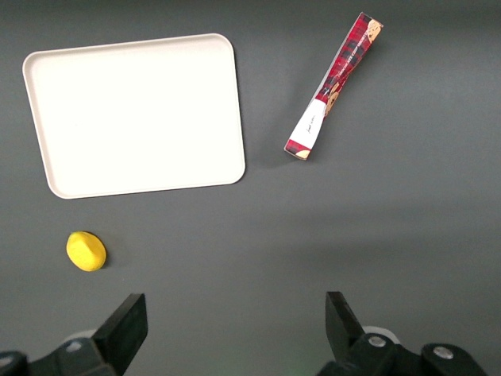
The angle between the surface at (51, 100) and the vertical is 89 degrees.
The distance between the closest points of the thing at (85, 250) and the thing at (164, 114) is 0.064 m.
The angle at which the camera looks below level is 80 degrees.
